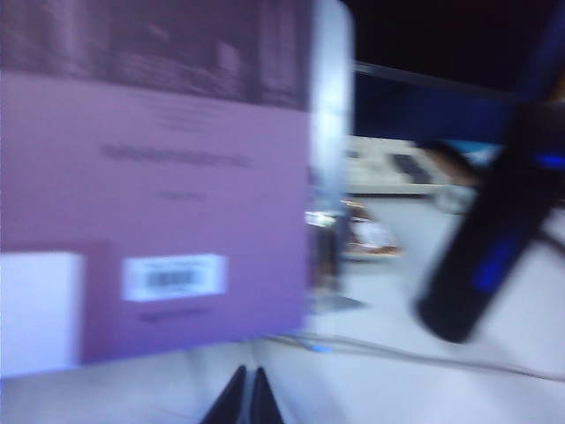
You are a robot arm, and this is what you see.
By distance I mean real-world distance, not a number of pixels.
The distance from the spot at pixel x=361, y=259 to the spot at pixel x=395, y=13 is 35.2 cm.
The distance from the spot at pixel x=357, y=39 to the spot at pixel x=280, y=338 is 43.3 cm.
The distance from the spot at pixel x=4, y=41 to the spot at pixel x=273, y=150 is 11.6 cm.
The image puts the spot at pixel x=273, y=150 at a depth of 20.2 cm.
